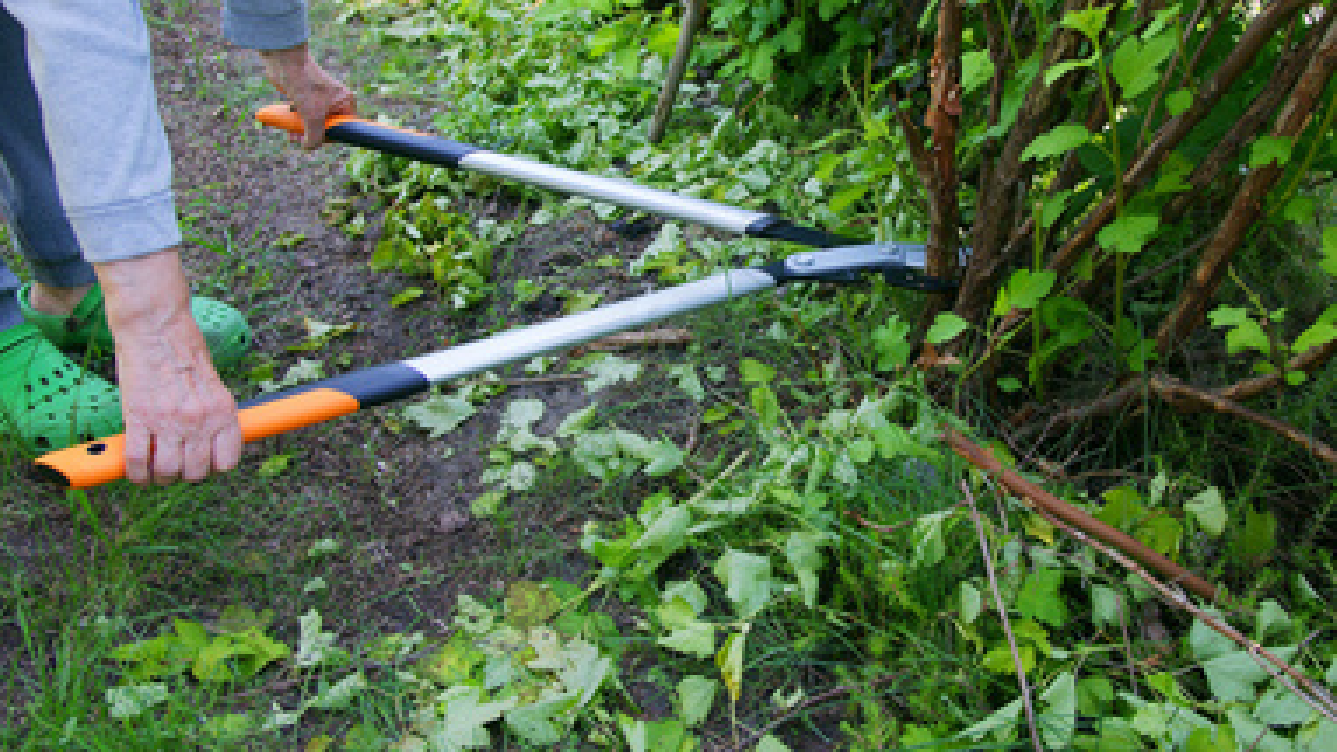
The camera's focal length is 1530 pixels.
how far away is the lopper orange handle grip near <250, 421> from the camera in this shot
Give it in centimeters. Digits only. 95.8
